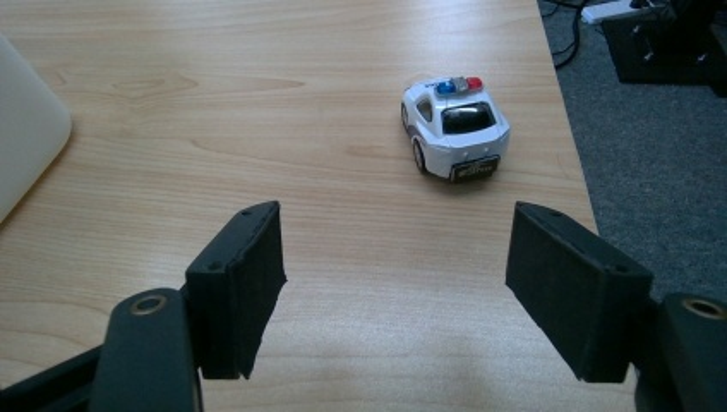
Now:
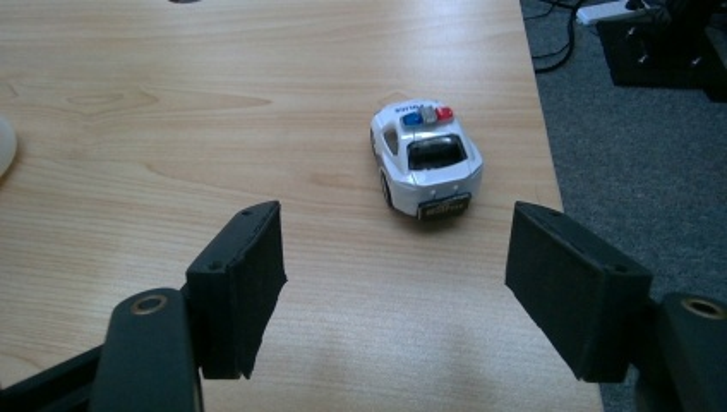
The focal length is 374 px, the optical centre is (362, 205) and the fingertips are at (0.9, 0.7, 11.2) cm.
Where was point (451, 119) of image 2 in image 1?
[481, 88]
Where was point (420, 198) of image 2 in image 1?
[454, 160]
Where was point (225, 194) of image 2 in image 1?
[267, 165]
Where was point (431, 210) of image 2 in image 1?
[463, 171]
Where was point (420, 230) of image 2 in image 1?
[451, 193]
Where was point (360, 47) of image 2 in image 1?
[385, 34]
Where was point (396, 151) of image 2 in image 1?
[431, 118]
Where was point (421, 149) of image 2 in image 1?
[453, 116]
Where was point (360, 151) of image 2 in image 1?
[392, 125]
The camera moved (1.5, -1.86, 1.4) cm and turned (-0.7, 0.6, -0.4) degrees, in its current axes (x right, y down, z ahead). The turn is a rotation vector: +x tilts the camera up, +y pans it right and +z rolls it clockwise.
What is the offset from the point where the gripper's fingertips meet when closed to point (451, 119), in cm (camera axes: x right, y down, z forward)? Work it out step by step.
Match in image 1: (481, 88)
Lens distortion: small
With the camera's turn undone = (481, 88) rotated by (0.7, -0.6, 0.4) degrees = (478, 84)
Parallax in y = 84 − 119 = -35 px
Pixels from centre = 84 − 205 = -121 px
Depth = (focal length × move down − pixels from centre × move ahead) ÷ parallax = (374 × (-1.86) − (-121) × 1.4) ÷ (-35) = (-695.64 − (-169.4)) ÷ (-35) = -526.24 ÷ (-35) = 15.0 cm
Right of the camera = (x − centre x) × depth ÷ focal length = (451 − 362) × 15.0 ÷ 374 = 3.6 cm
Down from the camera = (y − centre y) × depth ÷ focal length = (119 − 205) × 15.0 ÷ 374 = -3.4 cm
Offset = (right, down, depth) − fingertips = (3.6, -3.4, 15.0) − (0.9, 0.7, 11.2) = (2.7, -4.1, 3.8) cm
Between the fingers? no
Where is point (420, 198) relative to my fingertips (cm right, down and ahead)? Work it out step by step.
Match in image 1: (454, 160)
Lens distortion: small
With the camera's turn undone = (454, 160) rotated by (0.7, -0.6, 0.4) degrees = (450, 156)
Parallax in y = 156 − 198 = -42 px
Pixels from centre = 156 − 205 = -49 px
Depth = (focal length × move down − pixels from centre × move ahead) ÷ parallax = (374 × (-1.86) − (-49) × 1.4) ÷ (-42) = (-695.64 − (-68.6)) ÷ (-42) = -627.04 ÷ (-42) = 14.9 cm
Right of the camera = (x − centre x) × depth ÷ focal length = (420 − 362) × 14.9 ÷ 374 = 2.3 cm
Down from the camera = (y − centre y) × depth ÷ focal length = (198 − 205) × 14.9 ÷ 374 = -0.3 cm
Offset = (right, down, depth) − fingertips = (2.3, -0.3, 14.9) − (0.9, 0.7, 11.2) = (1.4, -1.0, 3.7) cm
Between the fingers? no
